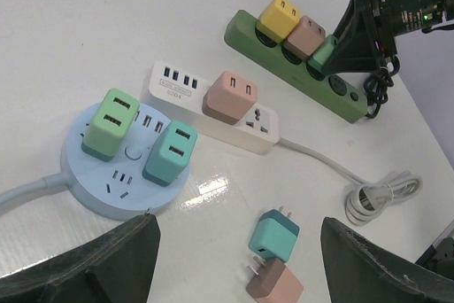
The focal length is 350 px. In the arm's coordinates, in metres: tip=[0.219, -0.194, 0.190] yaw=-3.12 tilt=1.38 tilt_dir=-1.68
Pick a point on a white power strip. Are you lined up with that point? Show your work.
White power strip: pixel (178, 91)
Going straight down, the gripper lands at: (127, 283)
Gap right in the picture ≈ 0.013 m
Gap up in the picture ≈ 0.186 m
Picture right, in the arm's axes = (cos(yaw), sin(yaw)) = (cos(-3.12), sin(-3.12)) = (-1.000, -0.022)
Picture up, in the arm's axes = (-sin(yaw), cos(yaw)) = (0.022, -1.000)
Move = gap right × picture right + gap up × picture up = 0.013 × (-1.000, -0.022) + 0.186 × (0.022, -1.000) = (-0.009, -0.186) m
Goal = tip + move = (0.219, -0.194) + (-0.009, -0.186) = (0.210, -0.380) m
Length of the move = √((-0.009)² + (-0.186)²) = 0.186 m
Lined up (within 0.02 m)? 0.186 ≥ 0.02, so no
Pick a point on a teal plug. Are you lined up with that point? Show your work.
Teal plug: pixel (170, 155)
Going straight down, the gripper lands at: (127, 283)
Gap right in the picture ≈ 0.000 m
Gap up in the picture ≈ 0.086 m
Picture right, in the arm's axes = (cos(yaw), sin(yaw)) = (cos(-3.12), sin(-3.12)) = (-1.000, -0.022)
Picture up, in the arm's axes = (-sin(yaw), cos(yaw)) = (0.022, -1.000)
Move = gap right × picture right + gap up × picture up = 0.000 × (-1.000, -0.022) + 0.086 × (0.022, -1.000) = (0.002, -0.086) m
Goal = tip + move = (0.219, -0.194) + (0.002, -0.086) = (0.221, -0.280) m
Length of the move = √(0.002² + (-0.086)²) = 0.086 m
Lined up (within 0.02 m)? 0.086 ≥ 0.02, so no
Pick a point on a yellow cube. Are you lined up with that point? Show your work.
Yellow cube: pixel (280, 16)
Going straight down, the gripper lands at: (127, 283)
Gap right in the picture ≈ 0.117 m
Gap up in the picture ≈ 0.329 m
Picture right, in the arm's axes = (cos(yaw), sin(yaw)) = (cos(-3.12), sin(-3.12)) = (-1.000, -0.022)
Picture up, in the arm's axes = (-sin(yaw), cos(yaw)) = (0.022, -1.000)
Move = gap right × picture right + gap up × picture up = 0.117 × (-1.000, -0.022) + 0.329 × (0.022, -1.000) = (-0.110, -0.332) m
Goal = tip + move = (0.219, -0.194) + (-0.110, -0.332) = (0.109, -0.526) m
Length of the move = √((-0.110)² + (-0.332)²) = 0.350 m
Lined up (within 0.02 m)? 0.350 ≥ 0.02, so no
